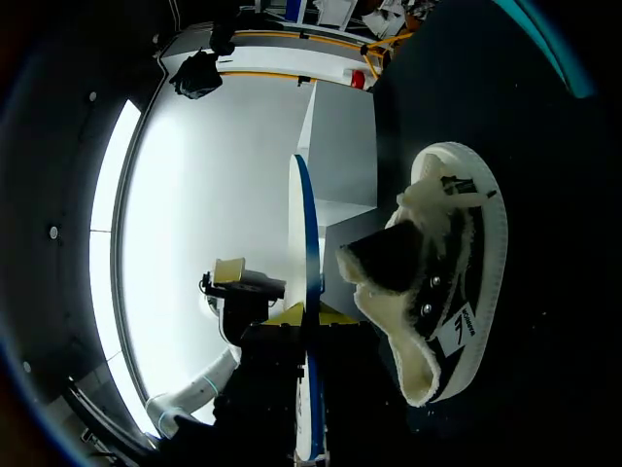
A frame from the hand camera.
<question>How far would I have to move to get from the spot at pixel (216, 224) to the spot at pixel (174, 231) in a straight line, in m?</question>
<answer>0.412 meters</answer>
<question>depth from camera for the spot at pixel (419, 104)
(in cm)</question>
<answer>23.9 centimeters</answer>
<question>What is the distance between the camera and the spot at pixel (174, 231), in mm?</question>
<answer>1487 millimeters</answer>
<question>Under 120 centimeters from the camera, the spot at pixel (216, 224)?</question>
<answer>no</answer>
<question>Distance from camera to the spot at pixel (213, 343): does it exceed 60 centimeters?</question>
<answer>yes</answer>
